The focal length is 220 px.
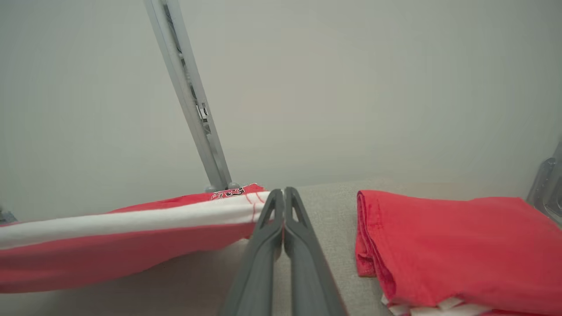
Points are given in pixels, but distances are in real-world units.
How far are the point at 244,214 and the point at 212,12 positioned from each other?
0.590m

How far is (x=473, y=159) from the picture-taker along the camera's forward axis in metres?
0.594

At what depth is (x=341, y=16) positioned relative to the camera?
489 millimetres

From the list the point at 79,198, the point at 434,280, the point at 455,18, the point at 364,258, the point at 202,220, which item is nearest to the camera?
the point at 202,220

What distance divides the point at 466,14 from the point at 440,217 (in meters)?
0.525

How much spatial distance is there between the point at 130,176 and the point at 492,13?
1086mm

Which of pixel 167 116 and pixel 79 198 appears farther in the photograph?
pixel 79 198

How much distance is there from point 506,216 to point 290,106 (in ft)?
1.605

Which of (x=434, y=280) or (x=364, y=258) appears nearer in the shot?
(x=434, y=280)

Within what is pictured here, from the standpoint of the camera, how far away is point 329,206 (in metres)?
0.326

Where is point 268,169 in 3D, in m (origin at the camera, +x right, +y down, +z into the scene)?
(-0.039, -0.017, 0.687)

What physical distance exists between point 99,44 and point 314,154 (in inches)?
25.81

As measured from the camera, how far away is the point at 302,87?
1.861ft

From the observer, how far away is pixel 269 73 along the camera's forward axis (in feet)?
1.841

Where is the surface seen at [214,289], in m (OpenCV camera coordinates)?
(-0.069, 0.119, 0.223)

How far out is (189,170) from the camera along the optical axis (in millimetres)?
702

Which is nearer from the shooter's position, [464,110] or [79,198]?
[464,110]

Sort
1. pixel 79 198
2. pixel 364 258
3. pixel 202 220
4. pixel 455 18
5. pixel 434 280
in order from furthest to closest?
pixel 79 198
pixel 455 18
pixel 364 258
pixel 434 280
pixel 202 220

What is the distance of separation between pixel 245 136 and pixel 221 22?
0.292 metres

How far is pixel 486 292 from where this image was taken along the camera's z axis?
0.493ft

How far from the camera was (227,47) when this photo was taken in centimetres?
54.7

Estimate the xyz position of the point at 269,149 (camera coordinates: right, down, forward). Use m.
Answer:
(-0.036, -0.079, 0.654)

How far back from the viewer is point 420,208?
0.239 meters
